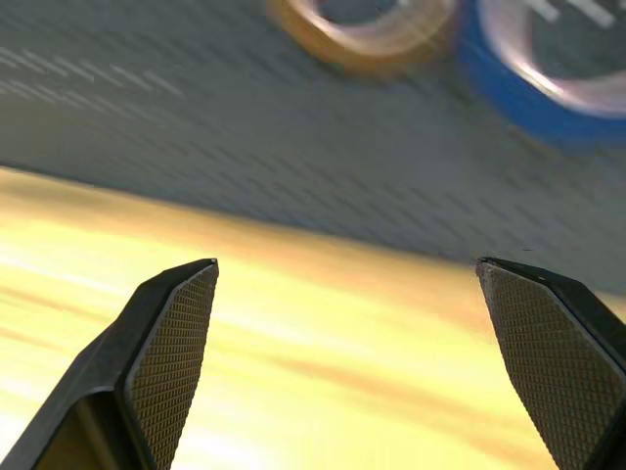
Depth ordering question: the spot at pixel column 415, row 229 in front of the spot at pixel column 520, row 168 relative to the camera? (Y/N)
N
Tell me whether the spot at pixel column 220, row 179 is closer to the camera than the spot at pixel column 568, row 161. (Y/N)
N
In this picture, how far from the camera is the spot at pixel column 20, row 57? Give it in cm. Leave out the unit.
26.4
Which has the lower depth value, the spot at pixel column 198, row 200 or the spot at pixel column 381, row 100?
spot at pixel column 381, row 100
